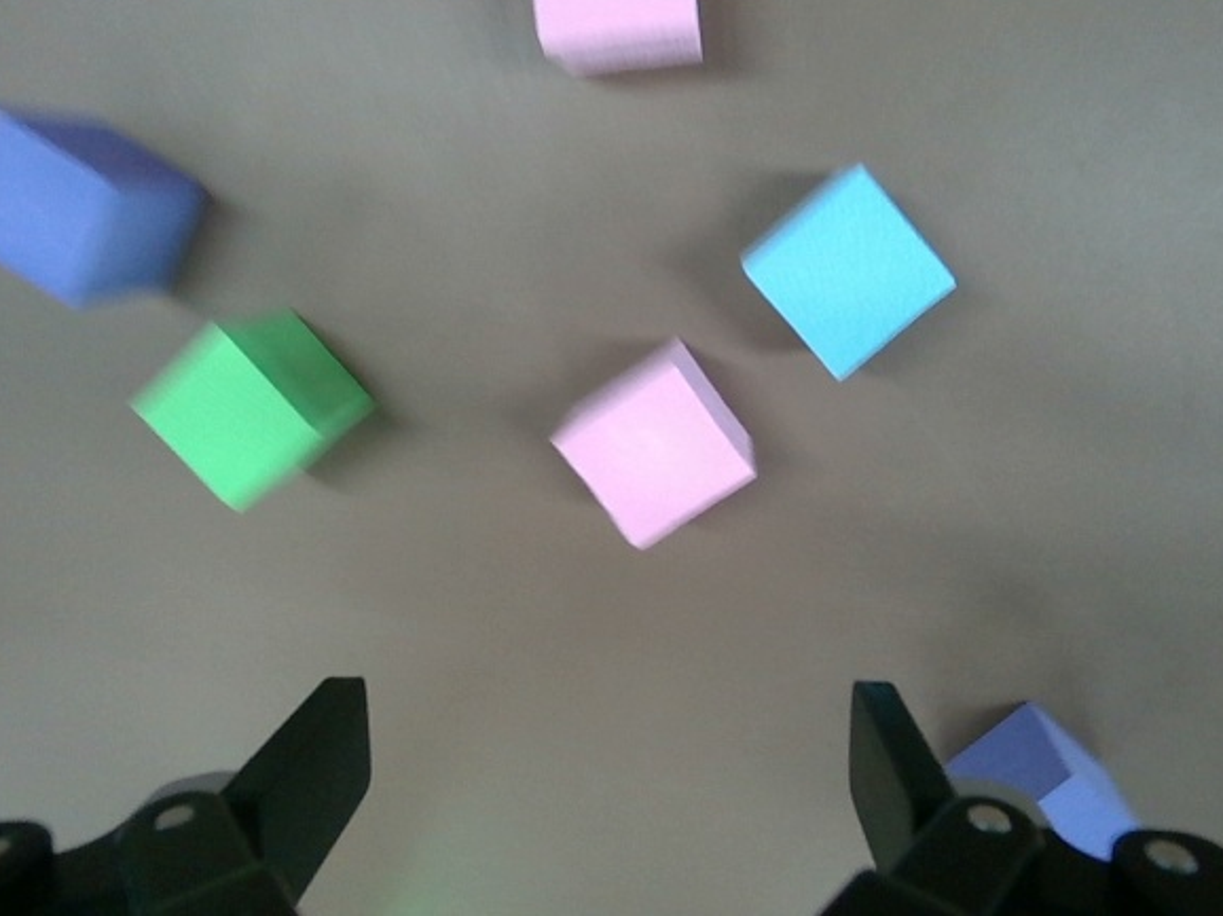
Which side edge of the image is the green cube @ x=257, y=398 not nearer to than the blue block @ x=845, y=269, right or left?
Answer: right
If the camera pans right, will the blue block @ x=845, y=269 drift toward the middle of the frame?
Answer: yes
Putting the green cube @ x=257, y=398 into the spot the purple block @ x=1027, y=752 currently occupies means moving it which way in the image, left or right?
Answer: right
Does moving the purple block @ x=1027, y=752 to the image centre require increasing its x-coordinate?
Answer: no
